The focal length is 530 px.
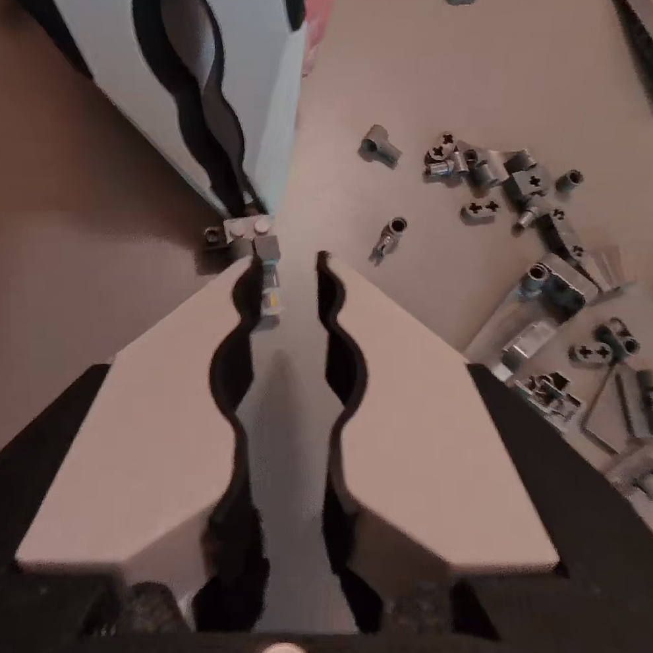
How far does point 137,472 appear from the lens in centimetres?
7.3

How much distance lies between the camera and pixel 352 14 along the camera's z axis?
0.223 metres

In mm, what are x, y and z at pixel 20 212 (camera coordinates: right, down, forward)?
(-104, -39, 170)

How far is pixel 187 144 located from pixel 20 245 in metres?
0.067

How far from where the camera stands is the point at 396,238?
197mm

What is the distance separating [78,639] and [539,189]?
0.211m

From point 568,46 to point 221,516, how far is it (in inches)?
10.39

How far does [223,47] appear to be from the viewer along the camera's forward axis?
0.137m

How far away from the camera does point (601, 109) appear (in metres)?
0.242

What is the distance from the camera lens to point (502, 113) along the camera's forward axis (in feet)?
0.749

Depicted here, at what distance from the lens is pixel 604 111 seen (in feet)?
0.793

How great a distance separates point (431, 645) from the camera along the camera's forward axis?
54 mm

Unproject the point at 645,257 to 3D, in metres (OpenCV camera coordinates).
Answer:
(0.130, -0.029, 0.228)

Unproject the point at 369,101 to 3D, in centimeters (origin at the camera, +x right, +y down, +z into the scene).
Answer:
(1.6, -9.2, 21.4)

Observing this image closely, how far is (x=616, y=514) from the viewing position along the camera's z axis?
0.073m
